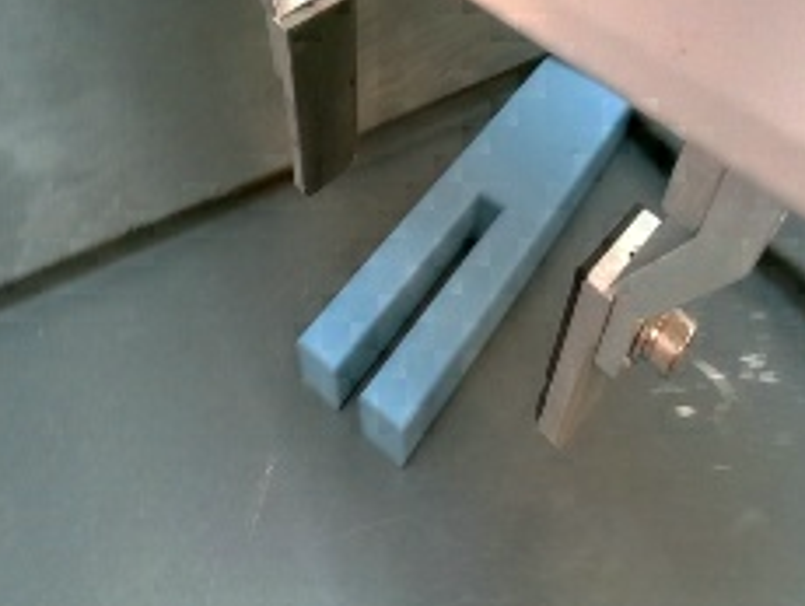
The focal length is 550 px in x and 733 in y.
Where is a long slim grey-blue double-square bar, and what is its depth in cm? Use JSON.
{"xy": [516, 187], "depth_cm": 19.1}
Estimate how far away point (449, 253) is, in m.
0.187
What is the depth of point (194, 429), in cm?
16.6
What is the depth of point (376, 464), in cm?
15.9
